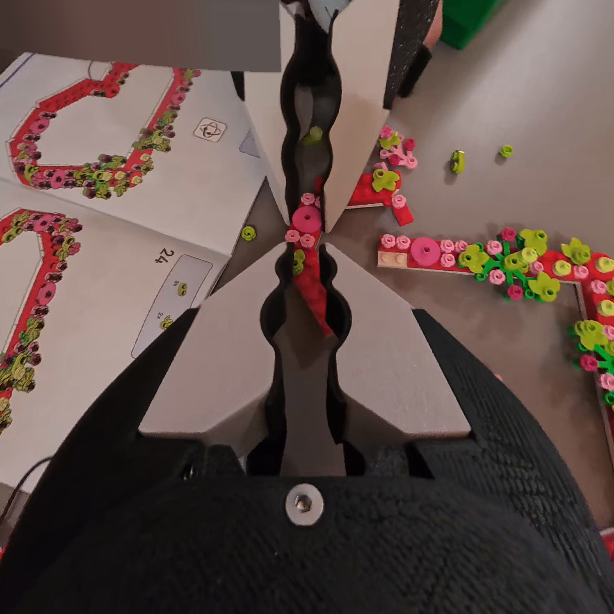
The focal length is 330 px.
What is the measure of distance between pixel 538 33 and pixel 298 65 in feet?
0.762

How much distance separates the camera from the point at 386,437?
6.8 cm

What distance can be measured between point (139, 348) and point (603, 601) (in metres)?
0.159

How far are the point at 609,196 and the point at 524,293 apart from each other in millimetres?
107

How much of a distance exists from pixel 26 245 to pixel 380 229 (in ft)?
0.607

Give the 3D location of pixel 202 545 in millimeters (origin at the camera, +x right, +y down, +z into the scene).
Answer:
(-14, 33, 50)

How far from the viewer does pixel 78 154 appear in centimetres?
18.0

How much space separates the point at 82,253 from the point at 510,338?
225 millimetres

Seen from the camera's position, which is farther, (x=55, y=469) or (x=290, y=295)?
(x=290, y=295)

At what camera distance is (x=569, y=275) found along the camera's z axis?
0.580 feet

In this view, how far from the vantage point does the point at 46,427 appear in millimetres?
149

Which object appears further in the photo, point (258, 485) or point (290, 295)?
point (290, 295)

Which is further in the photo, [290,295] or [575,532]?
[290,295]

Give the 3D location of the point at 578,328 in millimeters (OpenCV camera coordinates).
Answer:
(135, 10, 165)

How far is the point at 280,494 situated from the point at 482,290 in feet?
0.549

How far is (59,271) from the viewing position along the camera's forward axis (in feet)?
0.533

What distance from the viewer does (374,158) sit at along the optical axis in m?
0.199

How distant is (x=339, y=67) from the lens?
5.01 inches

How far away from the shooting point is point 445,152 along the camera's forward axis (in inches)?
7.99

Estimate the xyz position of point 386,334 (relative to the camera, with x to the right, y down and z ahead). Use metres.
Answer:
(0.021, 0.007, 0.088)

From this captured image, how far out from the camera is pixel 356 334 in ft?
0.288
